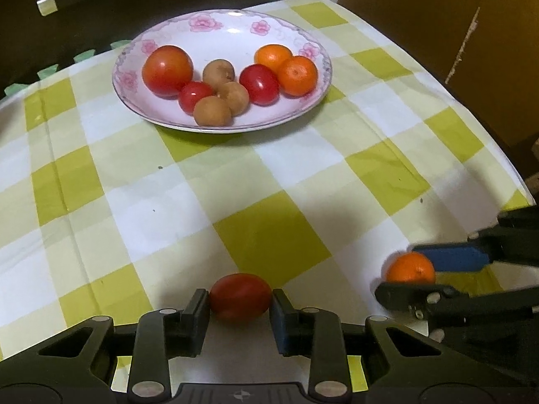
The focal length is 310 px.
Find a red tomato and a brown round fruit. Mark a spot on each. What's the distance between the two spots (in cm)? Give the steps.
Red tomato: pixel (167, 70), depth ≈ 21.0 cm
Brown round fruit: pixel (211, 111), depth ≈ 20.2 cm
Offset in the image plane ≈ 5.3 cm
Depth offset = 21.0 - 20.2 = 0.8 cm
Total distance = √(offset in the image plane² + depth offset²) = √(5.3² + 0.8²) = 5.4 cm
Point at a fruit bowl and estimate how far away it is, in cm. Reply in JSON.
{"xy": [231, 35], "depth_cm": 27.5}
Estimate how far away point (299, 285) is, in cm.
18.2
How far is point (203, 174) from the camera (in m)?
0.216
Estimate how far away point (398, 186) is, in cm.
21.7
